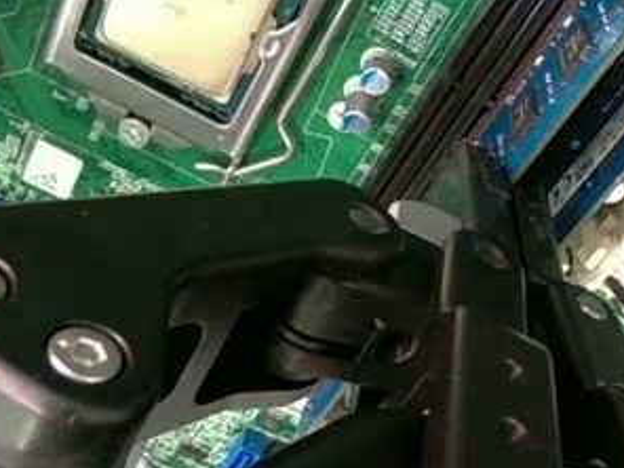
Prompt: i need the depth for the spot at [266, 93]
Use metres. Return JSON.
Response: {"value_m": 0.180}

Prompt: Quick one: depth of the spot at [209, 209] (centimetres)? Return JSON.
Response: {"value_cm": 10.8}

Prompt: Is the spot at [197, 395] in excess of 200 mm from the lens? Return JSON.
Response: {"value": false}

